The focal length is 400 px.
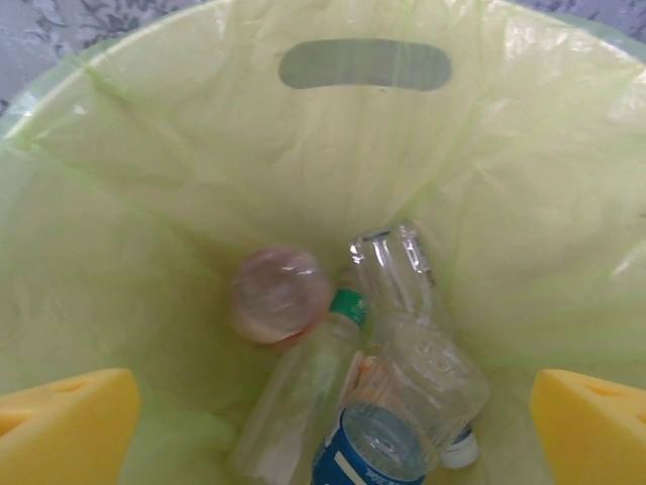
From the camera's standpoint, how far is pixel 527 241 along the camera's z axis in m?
0.230

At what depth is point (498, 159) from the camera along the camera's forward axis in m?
0.216

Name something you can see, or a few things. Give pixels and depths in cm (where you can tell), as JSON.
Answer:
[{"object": "blue-labelled bottle", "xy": [368, 460]}, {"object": "bare clear bottle", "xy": [400, 268]}, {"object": "green-capped bottle", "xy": [303, 394]}, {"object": "round pale lime-green plastic bin", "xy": [151, 152], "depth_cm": 17.6}]

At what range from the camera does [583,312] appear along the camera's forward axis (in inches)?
7.89

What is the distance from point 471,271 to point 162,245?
199mm

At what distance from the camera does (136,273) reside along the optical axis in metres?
0.187

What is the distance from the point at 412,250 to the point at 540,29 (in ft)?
0.518

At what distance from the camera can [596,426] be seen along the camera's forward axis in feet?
0.234

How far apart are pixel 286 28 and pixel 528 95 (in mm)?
116

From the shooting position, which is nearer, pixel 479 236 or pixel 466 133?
pixel 466 133

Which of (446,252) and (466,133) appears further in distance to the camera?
(446,252)

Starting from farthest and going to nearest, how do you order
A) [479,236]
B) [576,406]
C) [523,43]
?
1. [479,236]
2. [523,43]
3. [576,406]

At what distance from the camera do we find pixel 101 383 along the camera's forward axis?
8.1 cm

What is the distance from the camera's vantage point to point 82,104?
0.138 m

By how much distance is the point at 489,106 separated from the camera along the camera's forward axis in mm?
199

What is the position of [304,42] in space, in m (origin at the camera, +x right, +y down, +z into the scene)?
(-0.011, -0.094, 0.186)

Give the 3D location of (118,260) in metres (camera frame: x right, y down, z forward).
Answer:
(-0.093, 0.008, 0.175)
